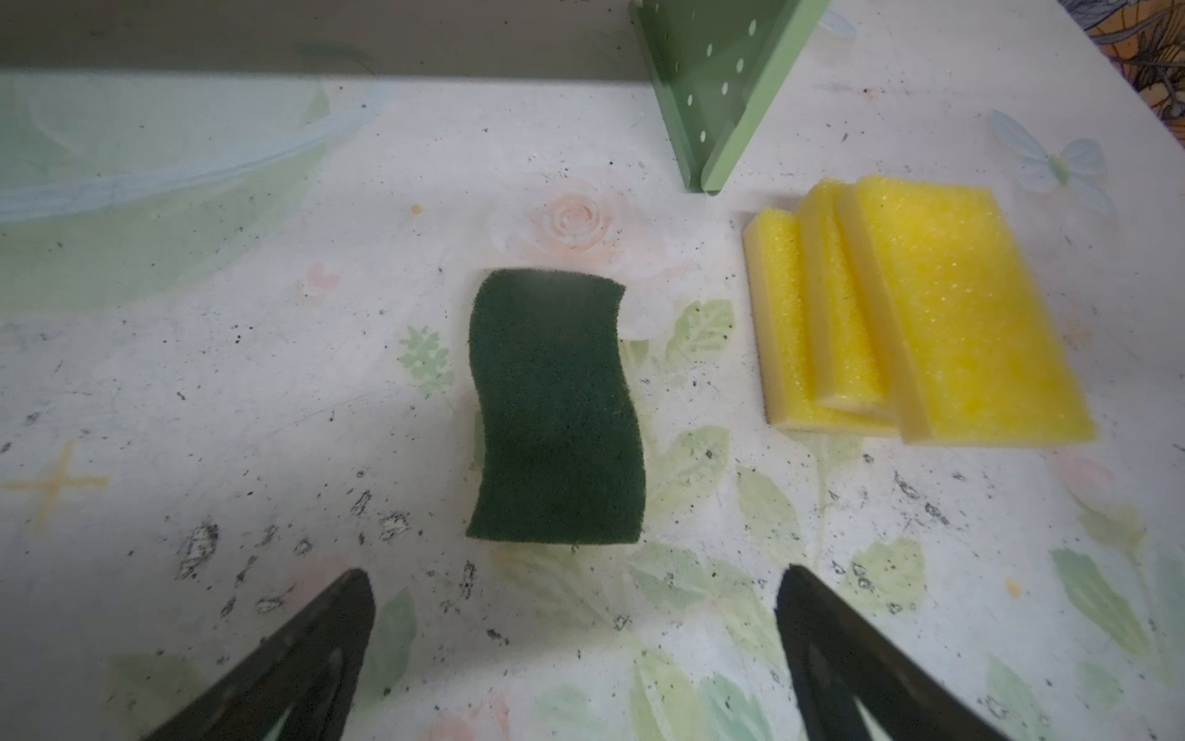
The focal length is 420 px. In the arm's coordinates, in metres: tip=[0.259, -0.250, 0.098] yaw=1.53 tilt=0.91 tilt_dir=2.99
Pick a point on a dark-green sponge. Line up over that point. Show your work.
Dark-green sponge: at (565, 472)
Going straight down, the gripper lands at: (542, 584)
Offset right in the picture ~ 0.006 m
Offset up in the picture ~ 0.037 m
Picture right, in the arm's axes = (cos(yaw), sin(yaw)) = (cos(1.53), sin(1.53)) = (0.041, 0.999)
Picture up, in the arm's axes = (-sin(yaw), cos(yaw)) = (-0.999, 0.041)
Move = offset right * picture right + offset up * picture up = 0.006 * (0.041, 0.999) + 0.037 * (-0.999, 0.041) = (-0.037, 0.008) m
Target = tip + move = (0.259, -0.250) + (-0.037, 0.008) = (0.222, -0.242) m
Distance to move = sqrt((-0.037)**2 + 0.008**2) = 0.038 m
Lined up before the move (within 0.02 m)? 0.038 >= 0.02, so no
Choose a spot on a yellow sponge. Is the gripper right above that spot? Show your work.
Yellow sponge: at (969, 348)
Going straight down, the gripper lands at: (542, 584)
Offset right in the picture ~ 0.163 m
Offset up in the picture ~ 0.078 m
Picture right, in the arm's axes = (cos(yaw), sin(yaw)) = (cos(1.53), sin(1.53)) = (0.041, 0.999)
Picture up, in the arm's axes = (-sin(yaw), cos(yaw)) = (-0.999, 0.041)
Move = offset right * picture right + offset up * picture up = 0.163 * (0.041, 0.999) + 0.078 * (-0.999, 0.041) = (-0.071, 0.166) m
Target = tip + move = (0.259, -0.250) + (-0.071, 0.166) = (0.188, -0.084) m
Distance to move = sqrt((-0.071)**2 + 0.166**2) = 0.181 m
Lined up (within 0.02 m)? 0.181 >= 0.02, so no
